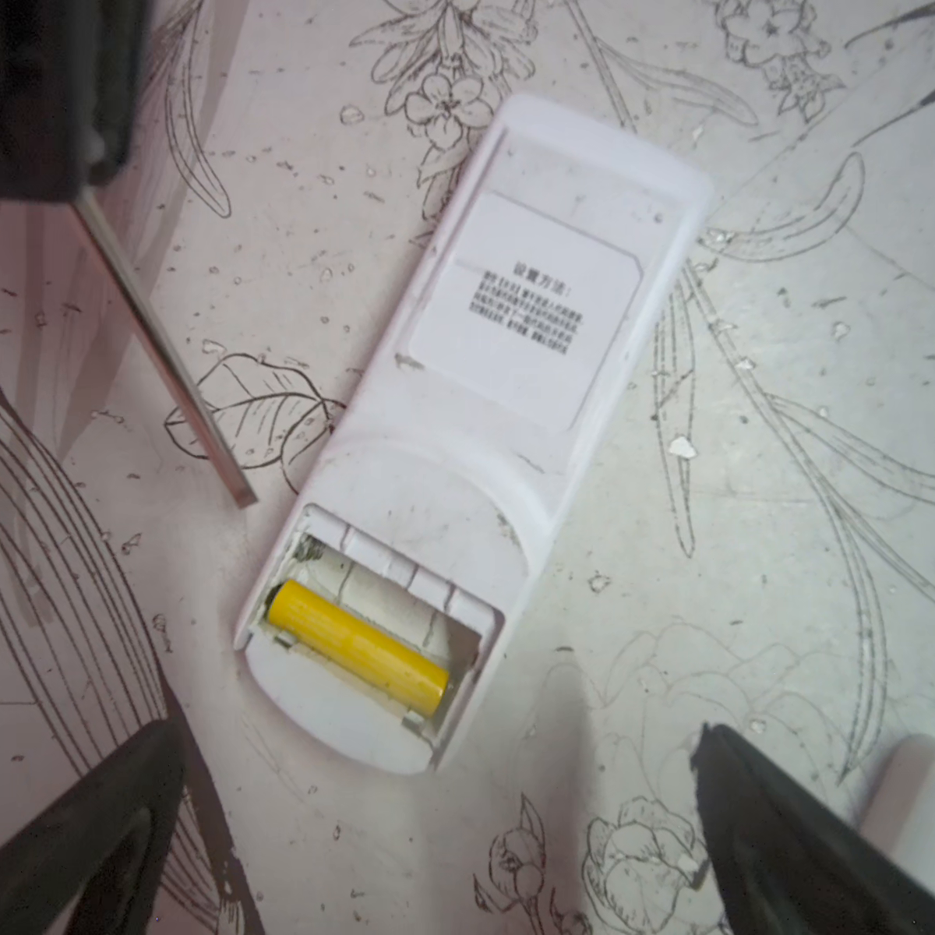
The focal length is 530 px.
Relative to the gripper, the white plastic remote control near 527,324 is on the right.
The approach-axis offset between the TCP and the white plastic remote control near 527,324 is 0.06 metres.
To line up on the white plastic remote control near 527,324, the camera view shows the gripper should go up.
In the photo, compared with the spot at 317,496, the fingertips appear lower.
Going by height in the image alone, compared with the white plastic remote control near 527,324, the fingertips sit lower.
